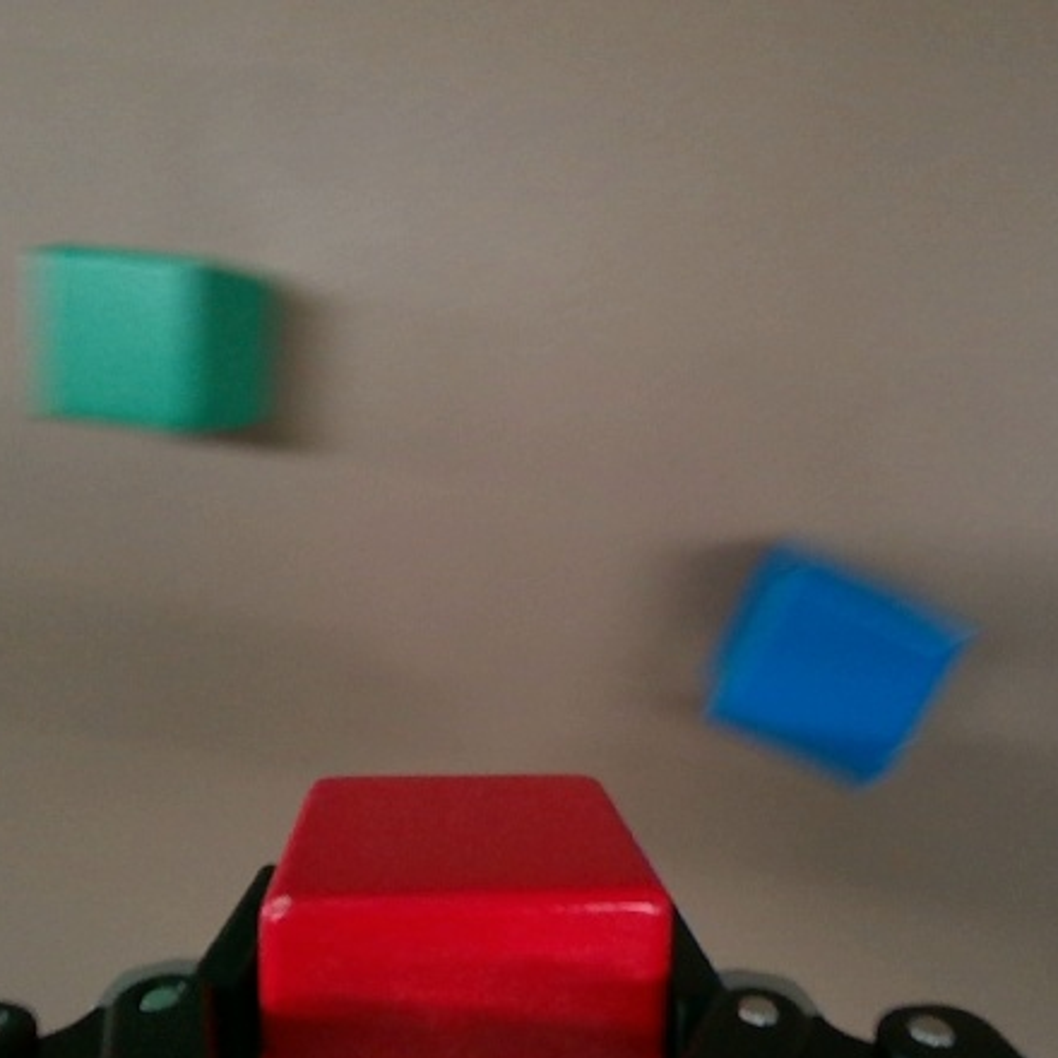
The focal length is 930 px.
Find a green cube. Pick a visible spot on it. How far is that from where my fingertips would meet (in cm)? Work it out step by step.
Where the fingertips would meet: at (471, 919), depth ~ 16.4 cm
Green cube: at (150, 337), depth ~ 26.7 cm
Ahead = object depth - fingertip depth = 26.7 - 16.4 = 10.3 cm
Right of the fingertips ~ -9.9 cm
Down from the fingertips ~ -13.0 cm
Total distance = sqrt(ahead**2 + right**2 + down**2) = sqrt(10.3**2 + (-9.9)**2 + (-13.0)**2) = 19.3 cm
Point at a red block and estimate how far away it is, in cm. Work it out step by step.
Location: (465, 931)
Edge pixels: (260, 965), (667, 965)
Span in the image = 667 - 260 = 407 px
Physical span ~ 5.4 cm
Distance from the camera = focal length * physical span / span in the image = 930 * 5.4 / 407 = 12.3 cm
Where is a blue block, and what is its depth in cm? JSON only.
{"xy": [833, 662], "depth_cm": 25.1}
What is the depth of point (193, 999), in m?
0.115
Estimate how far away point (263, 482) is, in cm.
32.2
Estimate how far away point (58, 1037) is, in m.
0.109
